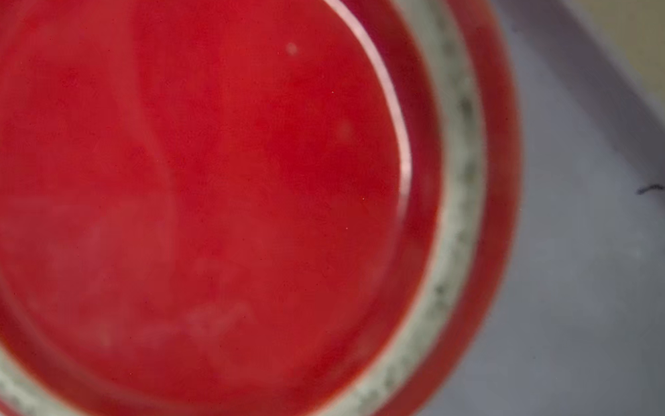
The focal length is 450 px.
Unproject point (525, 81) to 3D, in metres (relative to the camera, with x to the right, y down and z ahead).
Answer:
(0.051, -0.033, 0.140)

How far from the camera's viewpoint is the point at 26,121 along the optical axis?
0.05m

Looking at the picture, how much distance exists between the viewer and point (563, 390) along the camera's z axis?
0.15m

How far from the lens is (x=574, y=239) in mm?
148

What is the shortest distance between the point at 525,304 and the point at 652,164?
0.156ft

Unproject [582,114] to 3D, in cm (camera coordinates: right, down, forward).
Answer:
(6.5, -2.5, 14.3)

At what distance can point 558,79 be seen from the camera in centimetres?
14.1

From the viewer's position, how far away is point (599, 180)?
0.481 feet

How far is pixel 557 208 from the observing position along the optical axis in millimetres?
146

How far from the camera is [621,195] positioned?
0.15 meters

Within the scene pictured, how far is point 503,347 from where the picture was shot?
0.15 m

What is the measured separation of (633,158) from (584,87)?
2.3 cm

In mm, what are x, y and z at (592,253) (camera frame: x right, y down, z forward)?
(70, 11, 149)

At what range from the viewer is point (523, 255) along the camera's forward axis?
5.79 inches
